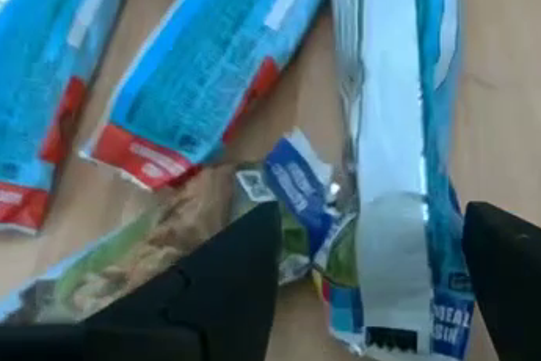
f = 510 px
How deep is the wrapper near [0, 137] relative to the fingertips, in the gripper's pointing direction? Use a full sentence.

The fingertips would draw even with the wrapper near [0, 137] after a forward move of 4.3 centimetres.

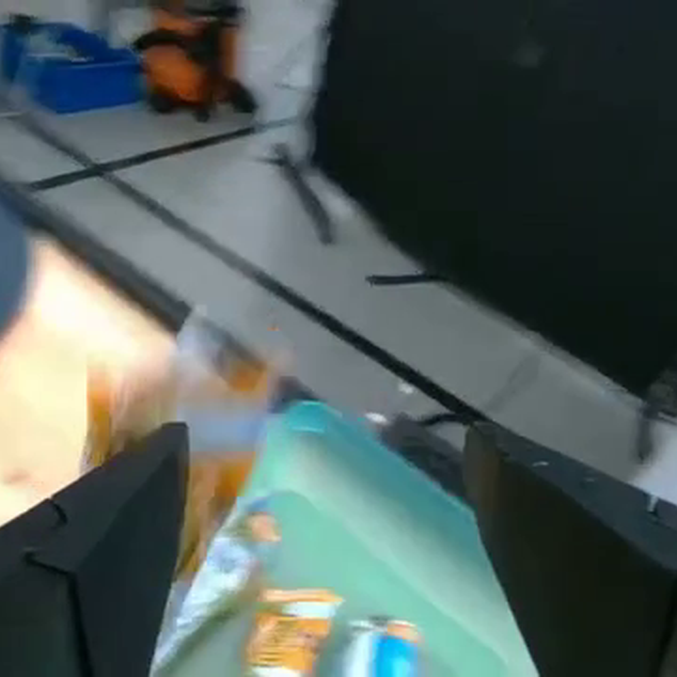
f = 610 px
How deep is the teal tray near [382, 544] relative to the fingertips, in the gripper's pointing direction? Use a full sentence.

The fingertips would draw even with the teal tray near [382, 544] after a forward move of 19.8 centimetres.

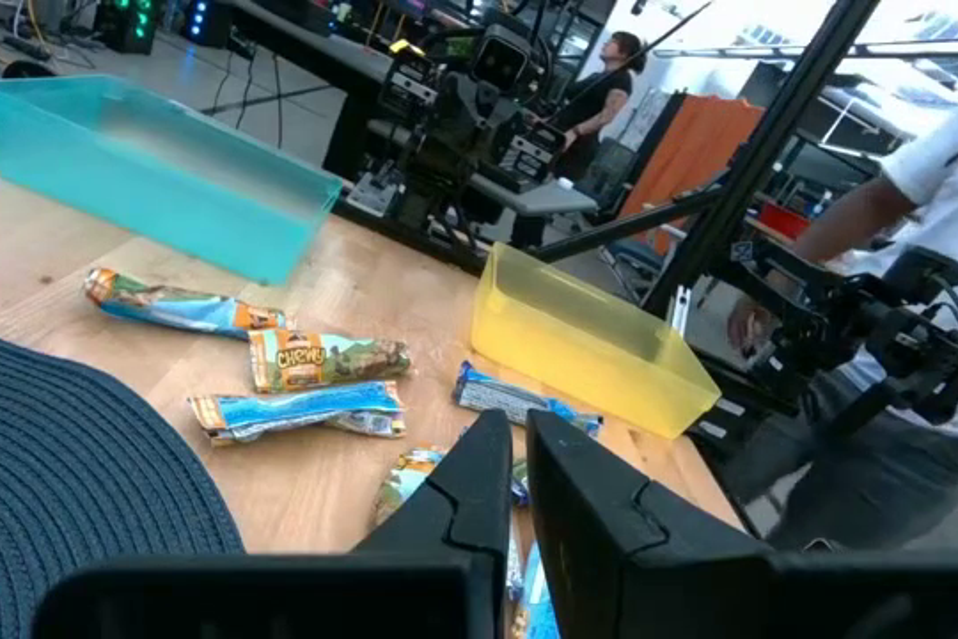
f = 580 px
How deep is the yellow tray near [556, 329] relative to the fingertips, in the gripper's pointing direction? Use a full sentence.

The fingertips would draw even with the yellow tray near [556, 329] after a forward move of 41.0 centimetres.

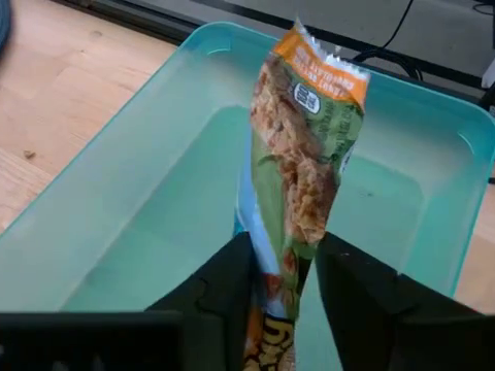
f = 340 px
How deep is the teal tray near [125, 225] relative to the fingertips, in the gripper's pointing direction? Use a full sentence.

The fingertips would draw even with the teal tray near [125, 225] after a forward move of 10.5 centimetres.

